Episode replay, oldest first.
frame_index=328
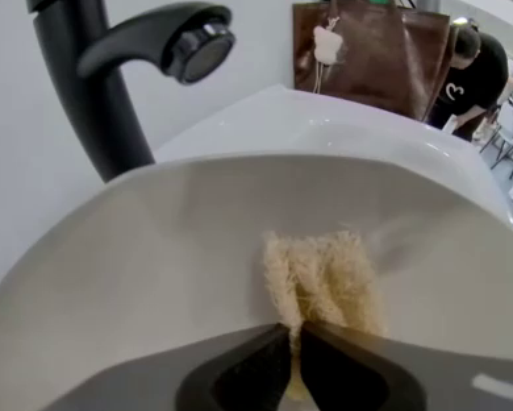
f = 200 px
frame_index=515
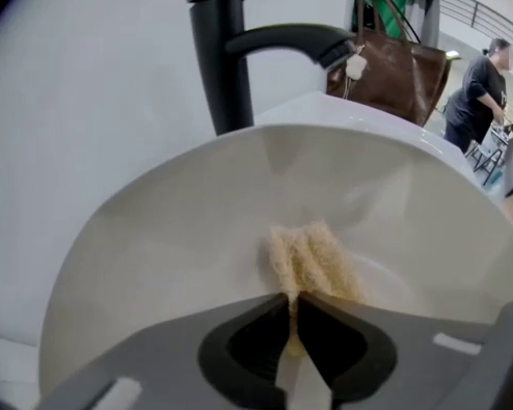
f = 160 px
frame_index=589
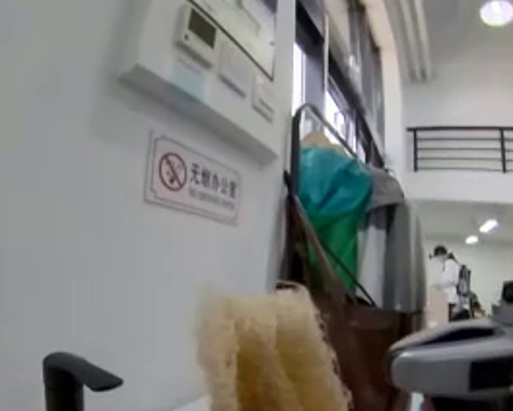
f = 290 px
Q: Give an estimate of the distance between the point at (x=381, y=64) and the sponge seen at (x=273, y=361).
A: 470.0 centimetres
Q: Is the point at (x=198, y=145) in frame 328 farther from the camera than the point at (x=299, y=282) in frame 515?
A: yes
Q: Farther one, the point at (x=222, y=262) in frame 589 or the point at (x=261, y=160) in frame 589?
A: the point at (x=261, y=160) in frame 589
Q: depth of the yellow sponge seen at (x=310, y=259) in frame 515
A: 10.6 centimetres
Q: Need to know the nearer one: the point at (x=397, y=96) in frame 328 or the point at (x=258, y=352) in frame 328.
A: the point at (x=258, y=352) in frame 328
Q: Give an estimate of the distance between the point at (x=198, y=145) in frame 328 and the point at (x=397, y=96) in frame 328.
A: 42.9 centimetres
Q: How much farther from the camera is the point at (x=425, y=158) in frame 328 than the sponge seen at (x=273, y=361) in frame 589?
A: 11.5 centimetres
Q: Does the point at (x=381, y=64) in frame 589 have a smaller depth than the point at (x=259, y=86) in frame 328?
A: no
